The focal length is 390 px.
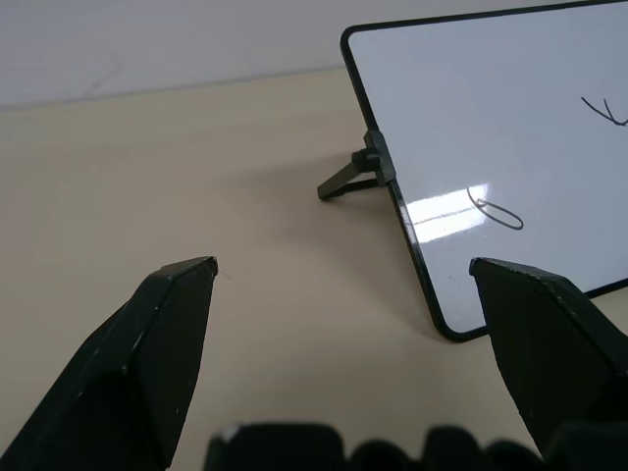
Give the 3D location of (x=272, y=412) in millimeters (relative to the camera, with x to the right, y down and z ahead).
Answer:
(-19, 80, 177)

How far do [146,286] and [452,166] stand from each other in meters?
0.200

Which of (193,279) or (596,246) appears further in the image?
(596,246)

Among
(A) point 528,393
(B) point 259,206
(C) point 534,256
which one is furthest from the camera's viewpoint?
(B) point 259,206

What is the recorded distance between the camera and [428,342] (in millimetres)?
206

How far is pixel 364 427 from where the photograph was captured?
171 millimetres

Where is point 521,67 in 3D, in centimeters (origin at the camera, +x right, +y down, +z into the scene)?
(13.9, -11.4, 25.5)

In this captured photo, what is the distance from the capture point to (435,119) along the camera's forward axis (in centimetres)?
23.5

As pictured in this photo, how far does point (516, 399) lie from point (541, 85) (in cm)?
24.4

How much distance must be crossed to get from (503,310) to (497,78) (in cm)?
21.5

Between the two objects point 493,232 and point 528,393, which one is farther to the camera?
point 493,232

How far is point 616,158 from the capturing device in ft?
0.823

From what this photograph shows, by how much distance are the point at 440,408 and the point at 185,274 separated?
141 millimetres

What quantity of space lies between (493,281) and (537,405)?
28 mm

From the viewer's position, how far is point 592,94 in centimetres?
26.0

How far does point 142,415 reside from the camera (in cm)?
6.3

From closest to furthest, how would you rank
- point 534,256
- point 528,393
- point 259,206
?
point 528,393 → point 534,256 → point 259,206

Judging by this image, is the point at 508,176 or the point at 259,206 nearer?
the point at 508,176

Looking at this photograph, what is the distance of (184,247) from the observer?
279 millimetres

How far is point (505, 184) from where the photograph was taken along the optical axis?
0.232m

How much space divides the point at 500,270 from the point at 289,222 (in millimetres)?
218

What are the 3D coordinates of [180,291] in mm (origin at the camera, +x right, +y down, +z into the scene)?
(-27, 11, 78)

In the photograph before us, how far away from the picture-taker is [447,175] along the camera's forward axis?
8.96 inches
